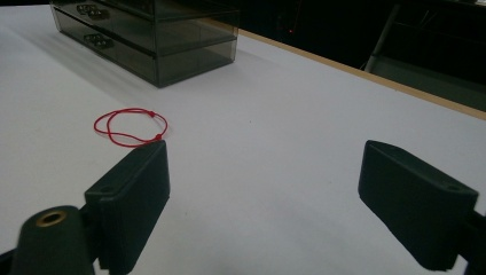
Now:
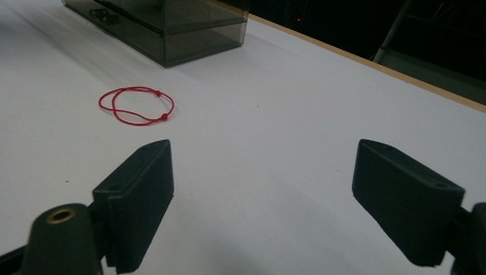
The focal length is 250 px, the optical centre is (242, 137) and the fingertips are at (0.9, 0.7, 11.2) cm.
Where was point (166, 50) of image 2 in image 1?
[159, 71]
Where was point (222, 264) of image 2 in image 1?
out of view
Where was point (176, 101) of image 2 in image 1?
[169, 121]
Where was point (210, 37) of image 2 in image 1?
[201, 55]
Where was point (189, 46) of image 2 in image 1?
[182, 66]
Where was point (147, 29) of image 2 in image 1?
[140, 52]
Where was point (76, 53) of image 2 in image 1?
[71, 77]
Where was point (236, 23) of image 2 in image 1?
[227, 41]
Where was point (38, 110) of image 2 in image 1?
[35, 136]
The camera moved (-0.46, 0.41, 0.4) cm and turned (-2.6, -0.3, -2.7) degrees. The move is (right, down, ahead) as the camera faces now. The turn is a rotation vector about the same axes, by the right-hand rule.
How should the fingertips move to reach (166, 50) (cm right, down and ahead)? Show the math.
Match in image 1: (159, 71)
Lens distortion: small
Without the rotation = (159, 71) rotated by (2.6, 0.3, 2.7) degrees = (163, 55)
Disparity in y = 55 − 50 = 5 px, too small to triangulate
Depth ≈ 25.6 cm
Right of the camera = (x − centre x) × depth / focal length = (166 − 242) × 25.6 / 250 = -7.8 cm
Down from the camera = (y − centre y) × depth / focal length = (50 − 137) × 25.6 / 250 = -8.9 cm
Offset = (right, down, depth) − fingertips = (-7.8, -8.9, 25.6) − (0.9, 0.7, 11.2) = (-8.7, -9.6, 14.4) cm
Is that point where the fingertips would close? no
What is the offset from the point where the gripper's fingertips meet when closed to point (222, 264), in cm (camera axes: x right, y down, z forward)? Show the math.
Match in image 1: out of view, so can't triangulate
Depth ≈ 12.6 cm
Right of the camera = (x − centre x) × depth / focal length = (222 − 242) × 12.6 / 250 = -1.0 cm
Down from the camera = (y − centre y) × depth / focal length = (264 − 137) × 12.6 / 250 = 6.4 cm
Offset = (right, down, depth) − fingertips = (-1.0, 6.4, 12.6) − (0.9, 0.7, 11.2) = (-1.9, 5.7, 1.4) cm
Is that point where the fingertips would close? no
